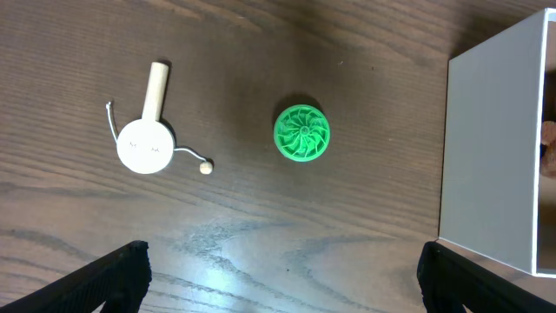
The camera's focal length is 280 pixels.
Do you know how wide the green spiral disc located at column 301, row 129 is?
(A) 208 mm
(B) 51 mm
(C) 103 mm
B
